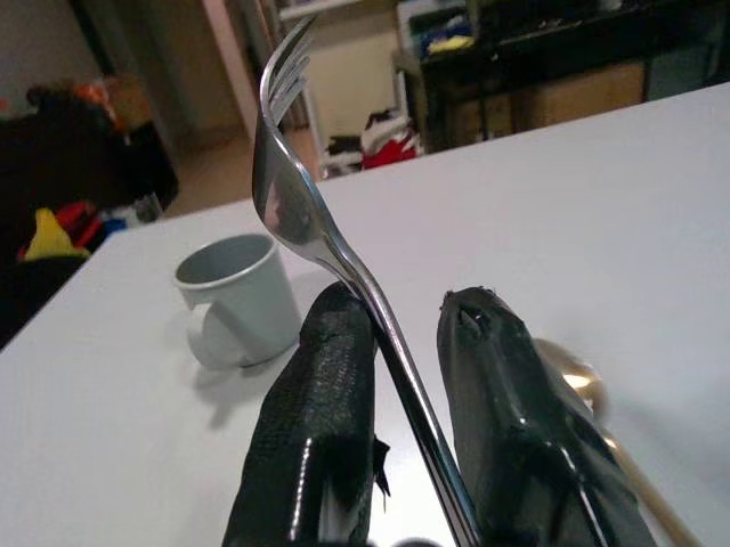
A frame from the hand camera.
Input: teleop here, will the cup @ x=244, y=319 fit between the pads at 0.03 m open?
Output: No.
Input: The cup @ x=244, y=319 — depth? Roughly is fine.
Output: Approximately 0.33 m.
